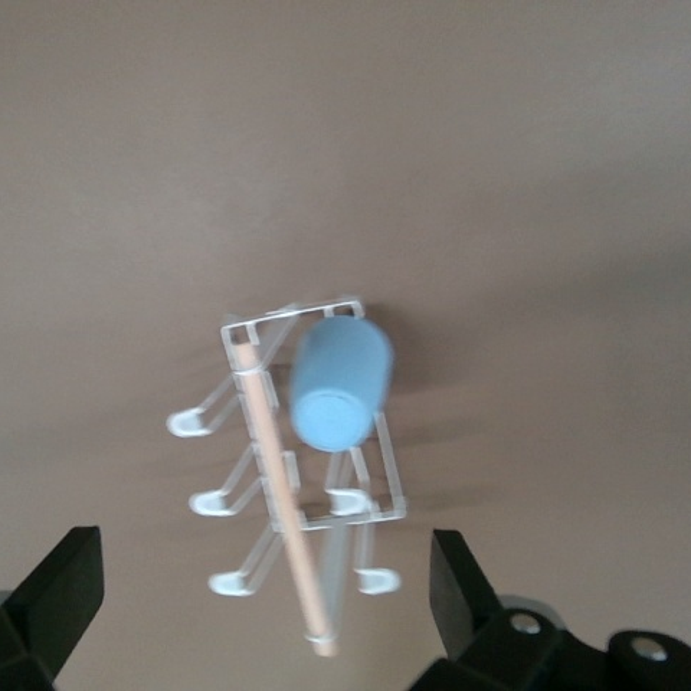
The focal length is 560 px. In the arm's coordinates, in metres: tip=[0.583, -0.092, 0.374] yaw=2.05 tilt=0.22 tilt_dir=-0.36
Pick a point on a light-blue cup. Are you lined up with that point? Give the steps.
Light-blue cup: pixel (343, 366)
Where the gripper would land: (343, 356)
Gap right in the picture ≈ 0.000 m
Gap up in the picture ≈ -0.006 m
Picture right, in the arm's axes = (cos(yaw), sin(yaw)) = (cos(2.05), sin(2.05)) = (-0.461, 0.887)
Picture up, in the arm's axes = (-sin(yaw), cos(yaw)) = (-0.887, -0.461)
Move = gap right × picture right + gap up × picture up = 0.000 × (-0.461, 0.887) + (-0.006) × (-0.887, -0.461) = (0.005, 0.003) m
New position = tip + move = (0.583, -0.092) + (0.005, 0.003) = (0.588, -0.089) m
Distance to move = √(0.005² + 0.003²) = 0.006 m
Lined up (within 0.02 m)? 0.006 < 0.02, so yes
